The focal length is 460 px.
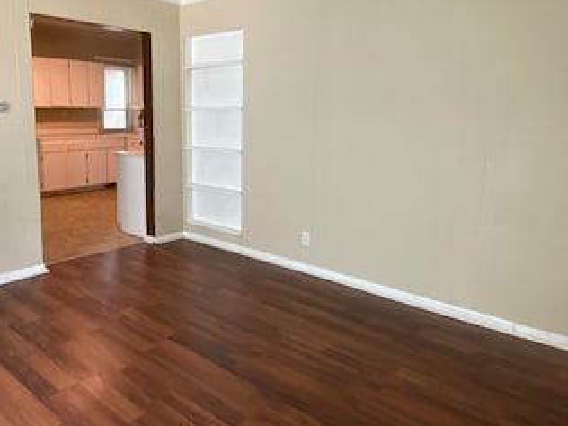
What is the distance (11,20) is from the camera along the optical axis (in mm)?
3139

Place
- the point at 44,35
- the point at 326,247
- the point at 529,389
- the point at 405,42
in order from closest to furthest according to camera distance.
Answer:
1. the point at 529,389
2. the point at 405,42
3. the point at 326,247
4. the point at 44,35

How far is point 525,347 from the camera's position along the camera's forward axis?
10.2 feet

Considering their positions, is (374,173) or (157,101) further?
(157,101)

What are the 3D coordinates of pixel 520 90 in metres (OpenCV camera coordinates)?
(1.40, -0.77, 3.00)

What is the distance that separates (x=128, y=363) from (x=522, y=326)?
7.96ft

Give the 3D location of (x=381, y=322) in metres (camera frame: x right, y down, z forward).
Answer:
(0.60, 0.70, 3.28)

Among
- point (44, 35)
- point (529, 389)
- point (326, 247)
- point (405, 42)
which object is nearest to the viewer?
point (529, 389)

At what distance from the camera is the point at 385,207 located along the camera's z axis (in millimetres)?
3611

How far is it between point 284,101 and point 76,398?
9.26ft

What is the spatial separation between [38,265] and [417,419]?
10.1 ft

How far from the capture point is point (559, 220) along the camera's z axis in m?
3.01

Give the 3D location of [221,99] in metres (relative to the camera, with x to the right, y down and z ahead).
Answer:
(-0.68, -1.20, 4.61)

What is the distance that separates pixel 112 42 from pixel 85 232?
408 cm

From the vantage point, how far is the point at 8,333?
2.72 metres

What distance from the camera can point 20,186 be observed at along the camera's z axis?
3440 millimetres

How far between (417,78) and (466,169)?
0.71 metres

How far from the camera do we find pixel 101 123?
762 centimetres

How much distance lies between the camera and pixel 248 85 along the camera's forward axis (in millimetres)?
4196

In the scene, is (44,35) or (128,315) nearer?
(128,315)

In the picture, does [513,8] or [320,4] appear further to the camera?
[320,4]

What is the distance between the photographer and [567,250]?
9.90 ft

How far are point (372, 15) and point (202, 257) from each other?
2.58m
